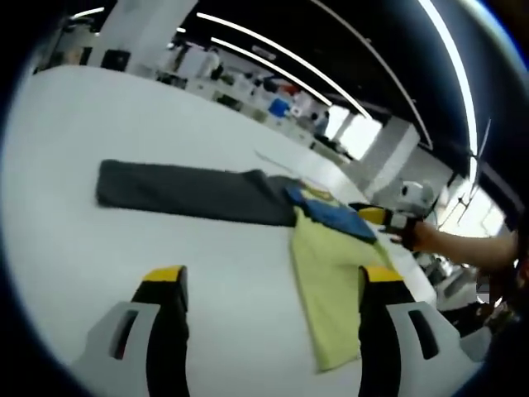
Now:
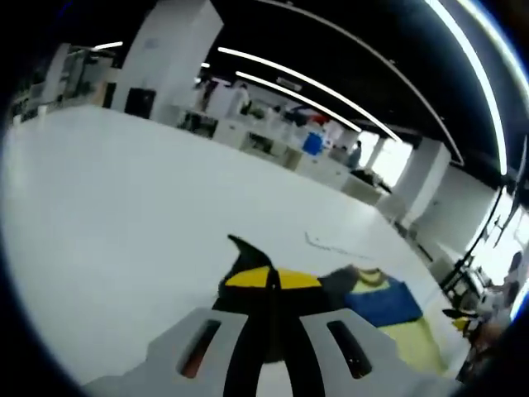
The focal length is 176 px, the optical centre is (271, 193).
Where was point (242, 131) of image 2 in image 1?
[211, 91]
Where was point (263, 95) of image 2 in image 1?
[236, 62]
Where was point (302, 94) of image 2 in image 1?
[275, 64]
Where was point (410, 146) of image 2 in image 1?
[379, 124]
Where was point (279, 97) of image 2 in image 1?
[252, 65]
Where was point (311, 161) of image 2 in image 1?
[275, 123]
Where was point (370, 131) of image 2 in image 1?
[341, 105]
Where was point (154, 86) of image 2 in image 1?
[130, 48]
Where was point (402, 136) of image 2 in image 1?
[373, 113]
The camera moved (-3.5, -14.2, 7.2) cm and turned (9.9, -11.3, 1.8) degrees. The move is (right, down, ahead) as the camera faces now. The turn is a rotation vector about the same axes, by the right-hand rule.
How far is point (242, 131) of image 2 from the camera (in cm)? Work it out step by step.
Match in image 1: (211, 91)
Lens distortion: too large to triangulate
Depth by eye ≈ 202.6 cm
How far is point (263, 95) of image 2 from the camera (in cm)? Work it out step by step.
Match in image 1: (236, 62)
Lens distortion: too large to triangulate
Depth by eye ≈ 555.4 cm
